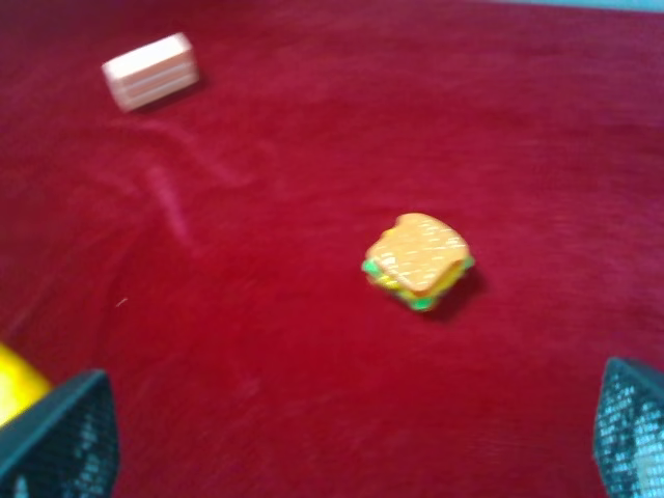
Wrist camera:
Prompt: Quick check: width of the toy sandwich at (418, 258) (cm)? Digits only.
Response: 5.5

